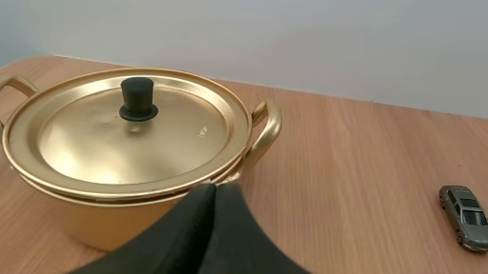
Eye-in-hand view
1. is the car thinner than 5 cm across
yes
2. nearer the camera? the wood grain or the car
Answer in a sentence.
Depth-wise, of the wood grain and the car, the nearer is the car.
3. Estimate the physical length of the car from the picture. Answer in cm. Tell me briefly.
The estimated length of the car is 5.7 cm.
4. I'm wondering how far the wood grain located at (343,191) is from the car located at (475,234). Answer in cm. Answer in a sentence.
The direct distance between the car located at (475,234) and the wood grain located at (343,191) works out to 10.5 cm.
